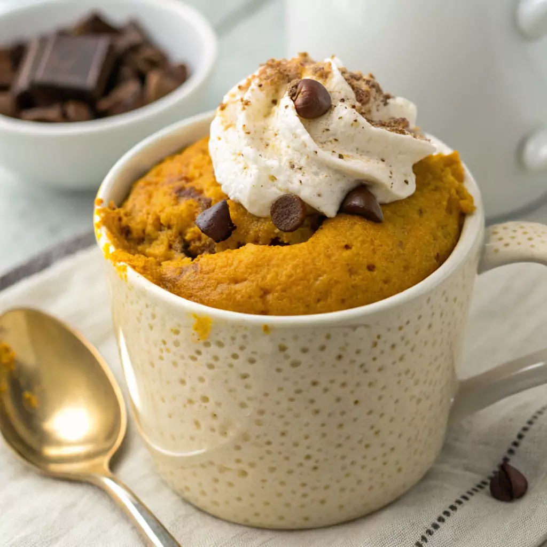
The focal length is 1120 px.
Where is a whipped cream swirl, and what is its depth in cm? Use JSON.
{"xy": [314, 144], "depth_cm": 25.5}
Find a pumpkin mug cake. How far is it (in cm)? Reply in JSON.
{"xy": [272, 294], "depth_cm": 24.5}
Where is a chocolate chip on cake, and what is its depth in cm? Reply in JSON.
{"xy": [362, 204], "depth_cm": 25.2}
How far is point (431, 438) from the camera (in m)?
0.280
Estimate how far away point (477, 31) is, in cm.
32.7
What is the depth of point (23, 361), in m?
0.324
